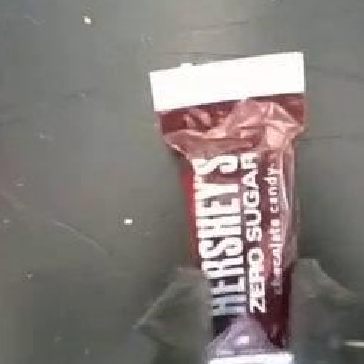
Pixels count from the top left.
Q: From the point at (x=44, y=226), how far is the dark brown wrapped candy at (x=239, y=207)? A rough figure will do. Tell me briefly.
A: They're about 4 centimetres apart.
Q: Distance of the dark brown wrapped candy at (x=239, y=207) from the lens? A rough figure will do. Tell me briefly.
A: Looks like 10 centimetres.
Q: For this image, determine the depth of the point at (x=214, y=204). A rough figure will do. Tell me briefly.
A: Roughly 10 centimetres from the viewpoint.
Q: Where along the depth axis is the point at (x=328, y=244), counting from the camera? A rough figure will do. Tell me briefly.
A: Around 10 centimetres.
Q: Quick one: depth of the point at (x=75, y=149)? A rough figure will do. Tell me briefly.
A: That's 11 centimetres.
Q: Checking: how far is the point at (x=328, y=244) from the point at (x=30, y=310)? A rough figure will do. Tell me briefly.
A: About 7 centimetres, straight-line.
